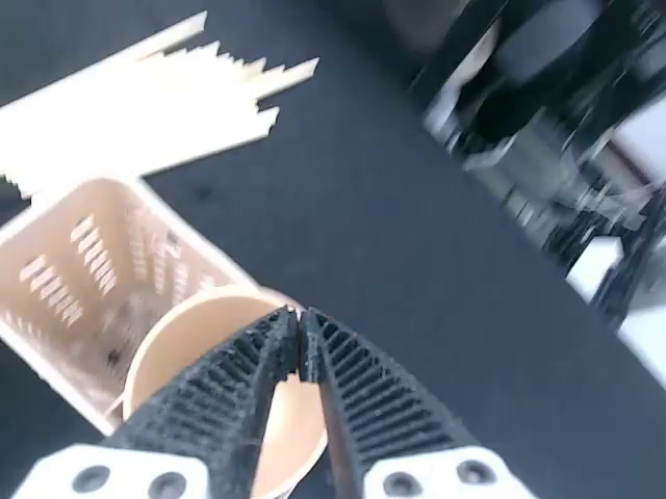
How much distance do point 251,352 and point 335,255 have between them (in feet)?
0.950

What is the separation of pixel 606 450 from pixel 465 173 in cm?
28.1

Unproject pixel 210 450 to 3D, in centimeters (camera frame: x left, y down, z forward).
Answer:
(2.0, 3.6, 8.2)

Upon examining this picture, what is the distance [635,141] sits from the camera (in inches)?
57.43

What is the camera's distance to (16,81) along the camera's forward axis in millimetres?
364

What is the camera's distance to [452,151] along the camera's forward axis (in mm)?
481

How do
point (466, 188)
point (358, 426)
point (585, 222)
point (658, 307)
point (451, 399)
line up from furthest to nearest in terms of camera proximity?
point (585, 222) > point (658, 307) > point (466, 188) > point (451, 399) > point (358, 426)

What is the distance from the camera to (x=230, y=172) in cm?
39.3

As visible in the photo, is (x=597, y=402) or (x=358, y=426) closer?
(x=358, y=426)

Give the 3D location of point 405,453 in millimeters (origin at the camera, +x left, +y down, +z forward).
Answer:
(-14, 37, 83)

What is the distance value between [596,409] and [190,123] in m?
0.439

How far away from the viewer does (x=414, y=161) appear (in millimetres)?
460

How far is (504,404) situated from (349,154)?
25.7 centimetres

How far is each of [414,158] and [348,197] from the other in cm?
8.8

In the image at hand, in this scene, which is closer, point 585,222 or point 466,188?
point 466,188

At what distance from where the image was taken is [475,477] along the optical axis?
0.077 meters

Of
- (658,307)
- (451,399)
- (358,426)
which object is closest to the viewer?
(358,426)

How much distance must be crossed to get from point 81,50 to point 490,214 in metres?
0.395

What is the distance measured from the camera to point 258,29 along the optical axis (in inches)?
18.03

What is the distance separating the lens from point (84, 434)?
0.982 ft

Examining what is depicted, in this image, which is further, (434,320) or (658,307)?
(658,307)

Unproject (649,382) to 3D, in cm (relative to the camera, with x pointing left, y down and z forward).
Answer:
(-31.3, 13.6, 45.8)

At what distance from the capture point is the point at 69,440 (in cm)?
29.5
